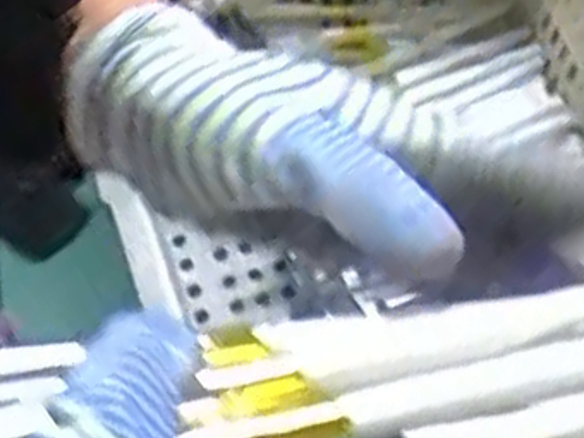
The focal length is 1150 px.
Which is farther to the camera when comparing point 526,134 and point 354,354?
point 526,134

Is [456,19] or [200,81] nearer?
[200,81]

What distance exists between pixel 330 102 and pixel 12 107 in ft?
0.363

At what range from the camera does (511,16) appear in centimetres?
83.7

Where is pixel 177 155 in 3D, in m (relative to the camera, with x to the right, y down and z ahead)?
(-0.032, -0.018, 0.330)

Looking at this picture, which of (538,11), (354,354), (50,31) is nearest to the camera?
(354,354)

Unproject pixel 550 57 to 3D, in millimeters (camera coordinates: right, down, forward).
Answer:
(185, -116, 821)

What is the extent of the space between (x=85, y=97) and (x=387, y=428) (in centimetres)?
14.8

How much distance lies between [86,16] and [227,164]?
8.2cm

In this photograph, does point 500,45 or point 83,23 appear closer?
point 83,23

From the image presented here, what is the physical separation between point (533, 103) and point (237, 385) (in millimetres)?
610

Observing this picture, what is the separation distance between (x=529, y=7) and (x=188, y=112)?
1.779 feet

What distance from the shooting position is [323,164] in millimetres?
311

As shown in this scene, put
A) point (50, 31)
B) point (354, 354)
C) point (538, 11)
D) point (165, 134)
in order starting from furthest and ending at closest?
point (538, 11)
point (50, 31)
point (165, 134)
point (354, 354)

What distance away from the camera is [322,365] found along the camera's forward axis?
0.292m

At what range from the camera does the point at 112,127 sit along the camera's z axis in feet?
1.166

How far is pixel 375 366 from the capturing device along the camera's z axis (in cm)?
29.3

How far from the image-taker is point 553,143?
2.776 ft

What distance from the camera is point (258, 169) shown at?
0.315 meters

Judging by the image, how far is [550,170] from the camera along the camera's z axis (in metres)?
0.858

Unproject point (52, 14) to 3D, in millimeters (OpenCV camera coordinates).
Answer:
(-75, -64, 367)

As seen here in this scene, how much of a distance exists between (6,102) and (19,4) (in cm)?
3.2

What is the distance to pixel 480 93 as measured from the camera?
0.904 metres
